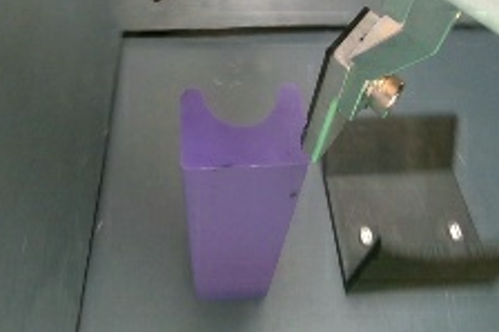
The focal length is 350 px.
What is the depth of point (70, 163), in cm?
29.4
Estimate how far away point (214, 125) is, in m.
0.16
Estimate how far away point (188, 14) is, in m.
0.40
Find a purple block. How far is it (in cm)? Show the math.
Pixel: (243, 183)
Edges: (185, 195), (298, 190)
Size in pixels = √((298 - 185)² + (195 - 190)²) = 113 px
Physical size ≈ 5.5 cm
Distance from the camera = focal length · physical size / size in pixels = 350 · 5.5 / 113 = 17.0 cm
